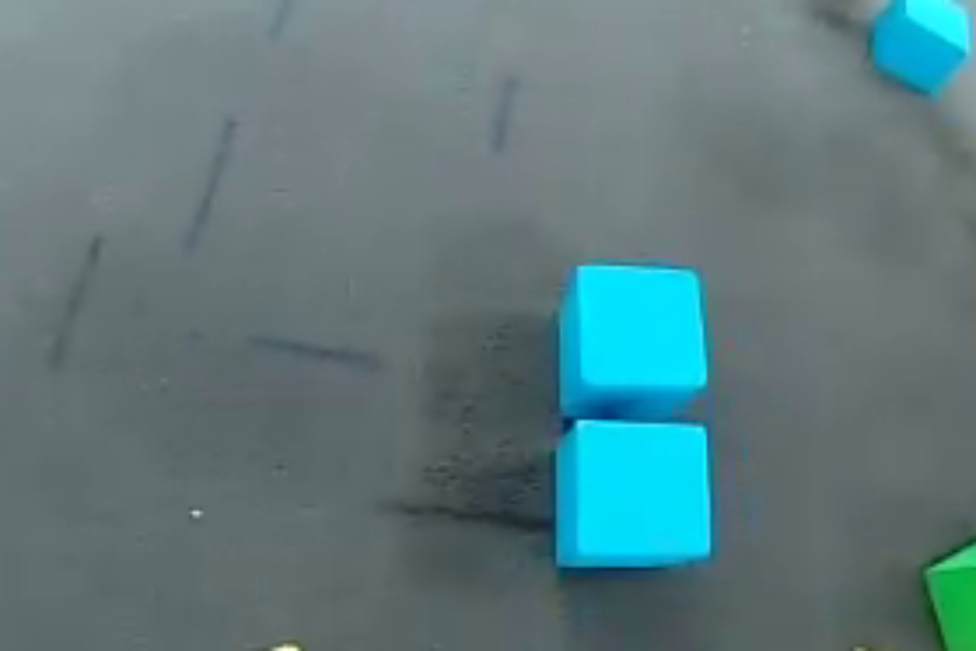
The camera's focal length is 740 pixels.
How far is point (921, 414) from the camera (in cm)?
21.3
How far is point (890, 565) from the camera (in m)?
0.20
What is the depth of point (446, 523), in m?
0.18
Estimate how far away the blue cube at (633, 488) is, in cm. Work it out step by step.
Physical size ≈ 3.1 cm
Edge pixels: (633, 425), (633, 565)
Size in the image = 565 - 425 = 140 px
Distance from the camera = focal length * physical size / size in the image = 740 * 3.1 / 140 = 16.4 cm
